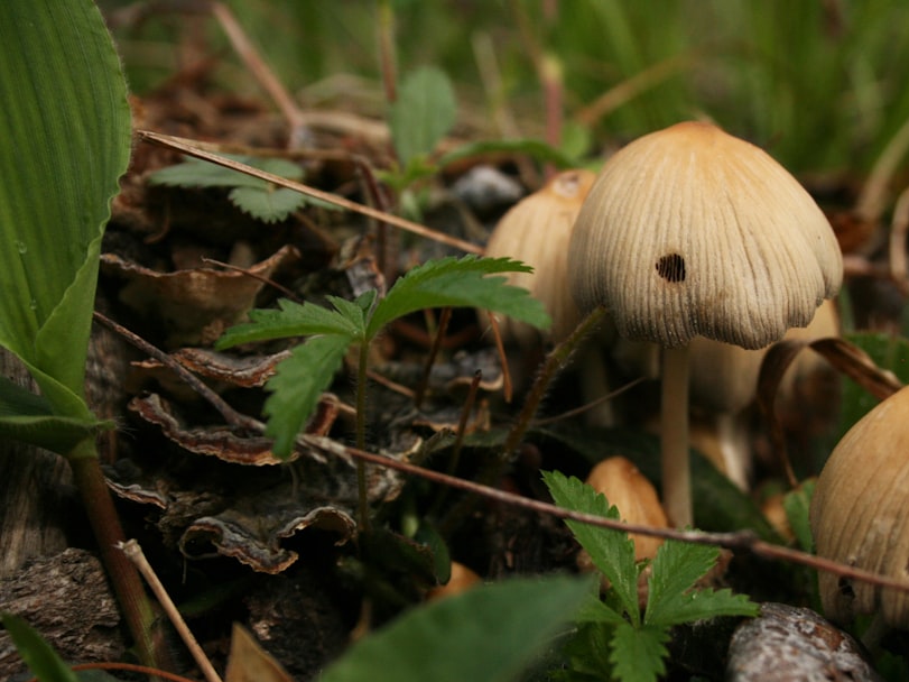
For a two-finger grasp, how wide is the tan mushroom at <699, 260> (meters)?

0.034

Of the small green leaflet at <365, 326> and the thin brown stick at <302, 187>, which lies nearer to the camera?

small green leaflet

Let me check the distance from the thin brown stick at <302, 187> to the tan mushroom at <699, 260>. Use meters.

0.064

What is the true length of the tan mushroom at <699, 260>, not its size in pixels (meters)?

0.050

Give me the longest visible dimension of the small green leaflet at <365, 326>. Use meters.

0.036

